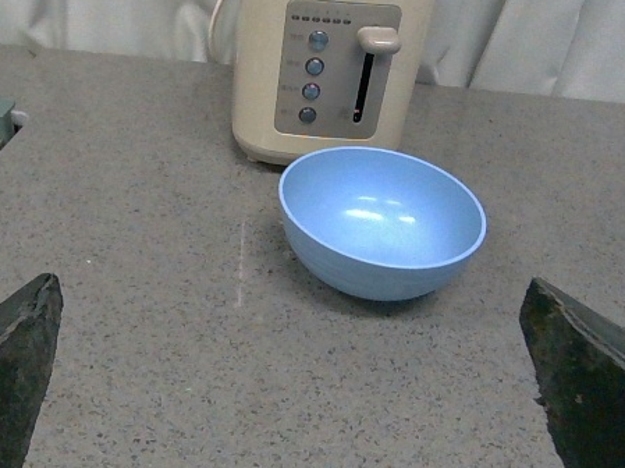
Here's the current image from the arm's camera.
To be in line with the cream two-slot toaster, the fingertips should slide 0.068 m to the right.
The blue bowl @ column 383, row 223 is located 0.337 m from the end effector's fingertips.
